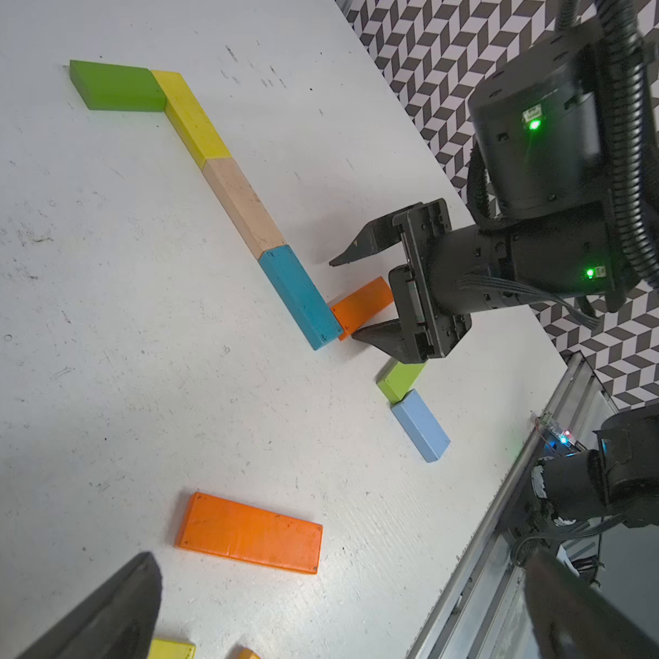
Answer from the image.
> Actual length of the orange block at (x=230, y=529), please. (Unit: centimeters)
9.0 cm.
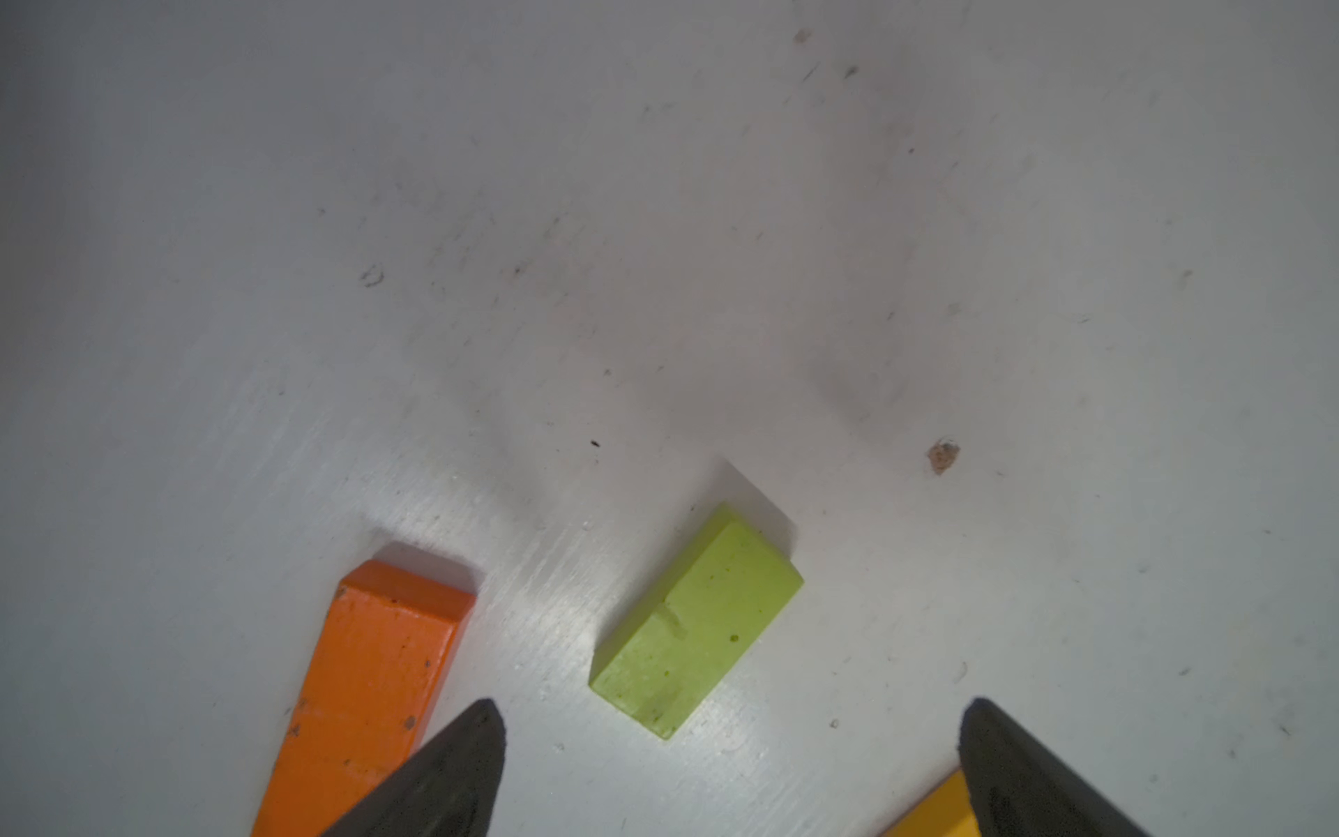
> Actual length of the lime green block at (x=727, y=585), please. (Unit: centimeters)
6.2 cm.
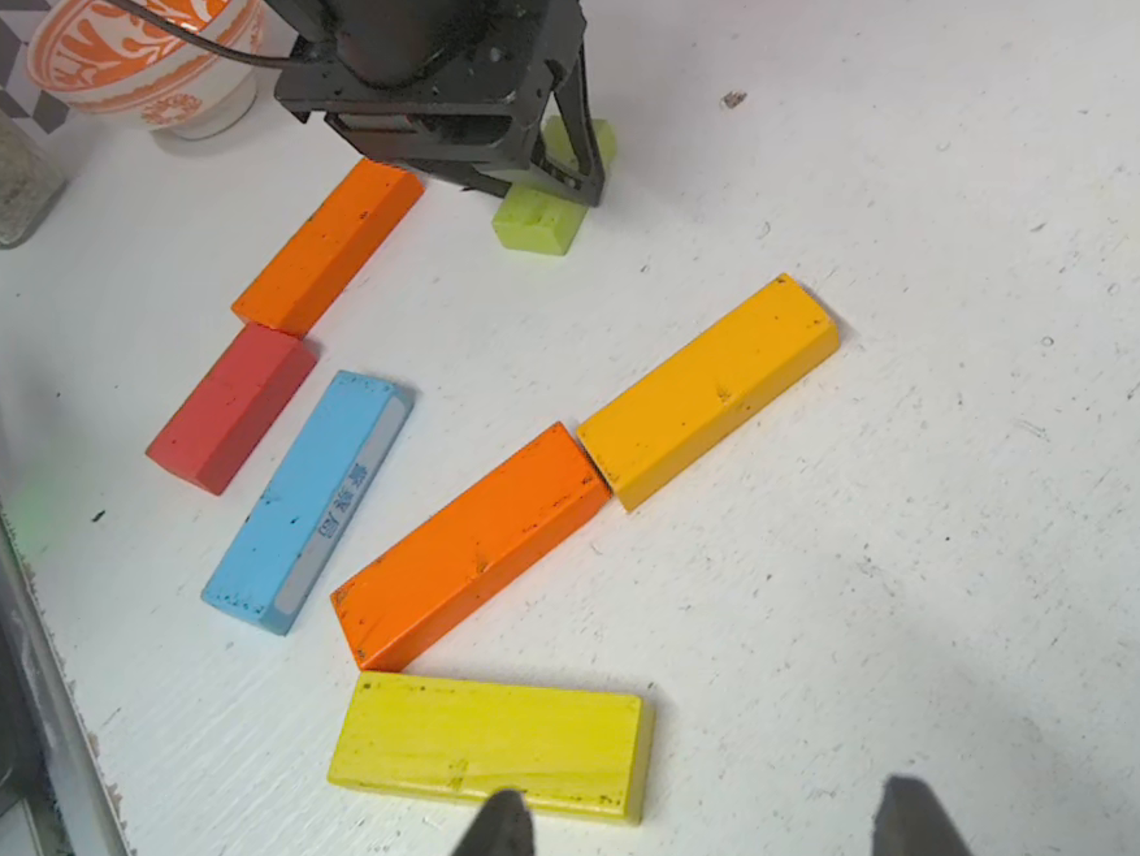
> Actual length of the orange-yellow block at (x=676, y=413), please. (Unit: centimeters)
8.7 cm.
